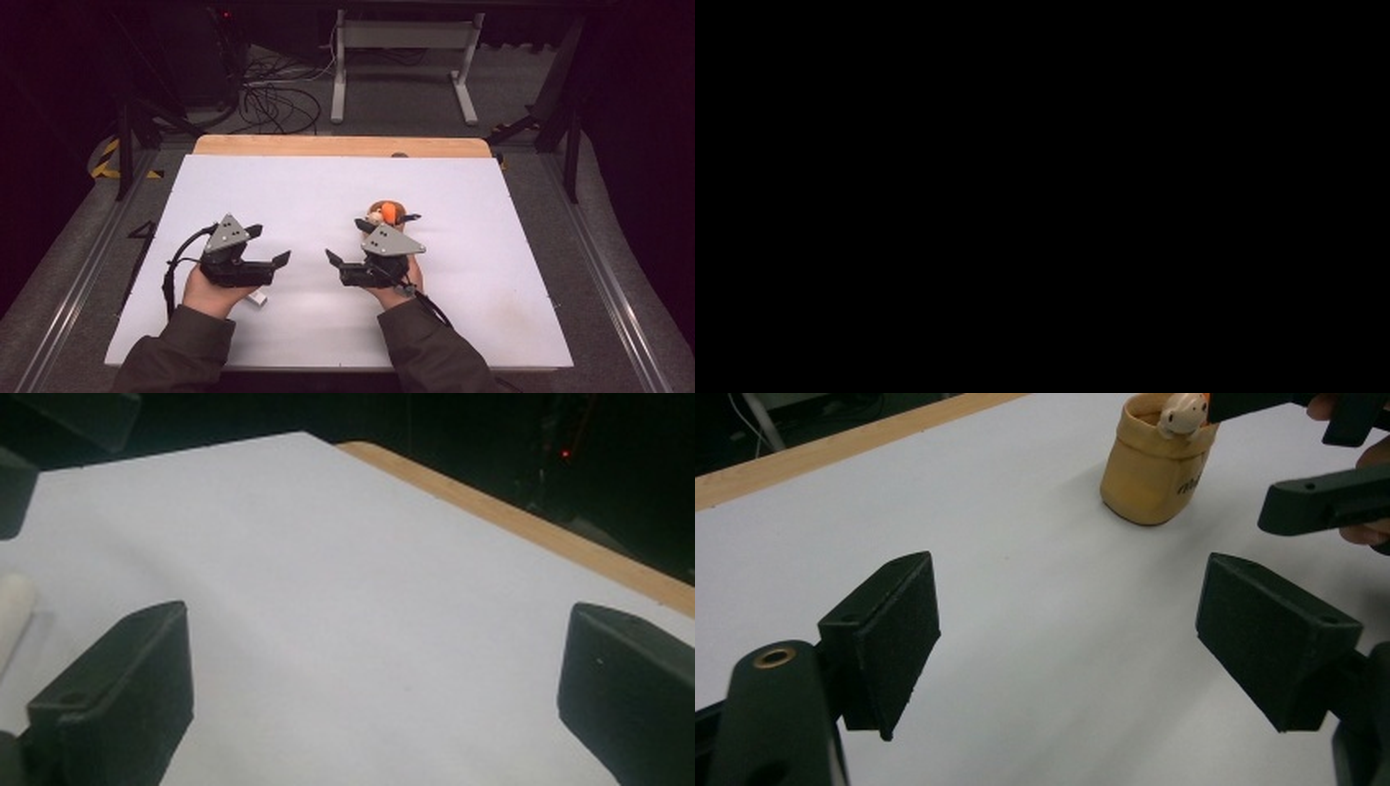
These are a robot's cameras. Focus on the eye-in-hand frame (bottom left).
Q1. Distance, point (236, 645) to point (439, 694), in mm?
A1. about 108 mm

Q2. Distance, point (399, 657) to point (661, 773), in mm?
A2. about 200 mm

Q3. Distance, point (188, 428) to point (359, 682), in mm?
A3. about 939 mm

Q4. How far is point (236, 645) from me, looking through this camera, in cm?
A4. about 26 cm

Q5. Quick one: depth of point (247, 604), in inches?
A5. about 12 in

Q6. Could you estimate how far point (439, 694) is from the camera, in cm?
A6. about 26 cm

